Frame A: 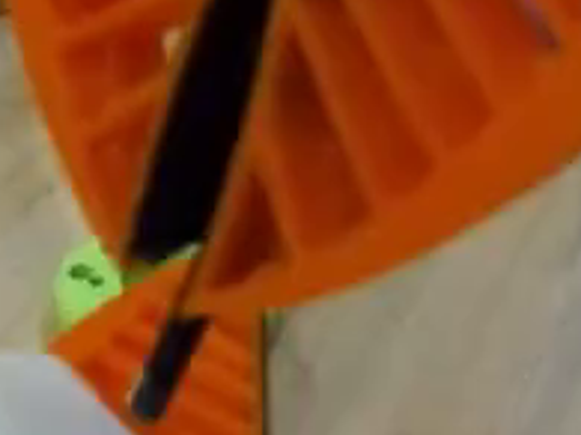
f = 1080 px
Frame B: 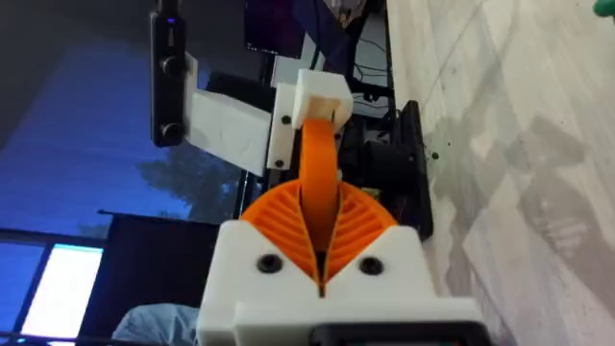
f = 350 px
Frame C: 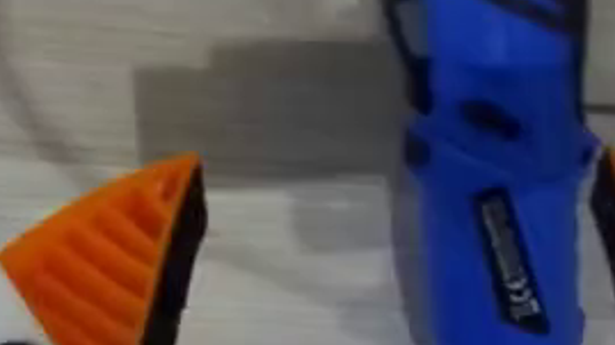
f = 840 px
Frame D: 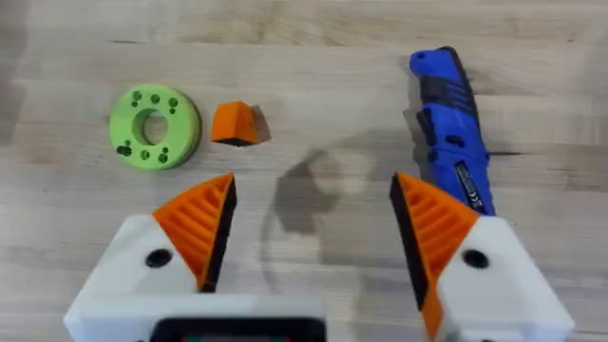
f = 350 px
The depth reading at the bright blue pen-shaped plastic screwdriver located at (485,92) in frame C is 8 in.
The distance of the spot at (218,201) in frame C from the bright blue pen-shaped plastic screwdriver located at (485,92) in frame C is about 4 in.
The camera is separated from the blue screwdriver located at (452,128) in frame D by 12 in.
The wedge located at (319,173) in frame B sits 7 in from the camera.
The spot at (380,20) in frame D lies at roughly 14 in from the camera.
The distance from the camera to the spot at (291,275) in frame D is 14 in.
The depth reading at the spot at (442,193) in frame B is 15 in.
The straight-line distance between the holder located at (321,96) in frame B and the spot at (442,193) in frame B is 9 in.
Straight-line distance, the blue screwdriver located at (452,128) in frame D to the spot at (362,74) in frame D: 4 in.
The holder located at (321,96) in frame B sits 8 in from the camera.
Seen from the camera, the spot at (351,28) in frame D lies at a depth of 14 in.
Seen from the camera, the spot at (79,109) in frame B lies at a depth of 91 in.
